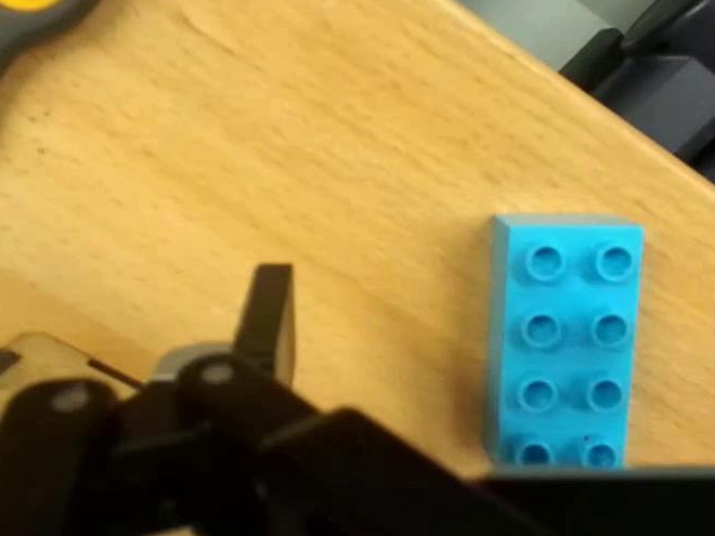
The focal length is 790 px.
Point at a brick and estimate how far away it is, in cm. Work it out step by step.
Pixel: (571, 342)
Endpoints: (489, 339), (634, 345)
Apparent size = sqrt((634 - 489)^2 + (345 - 339)^2) = 145 px
Actual size ≈ 3.7 cm
Distance from the camera = focal length * actual size / apparent size = 790 * 3.7 / 145 = 20.2 cm
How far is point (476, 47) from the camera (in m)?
0.199
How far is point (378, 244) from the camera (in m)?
0.208
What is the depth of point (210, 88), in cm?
19.6
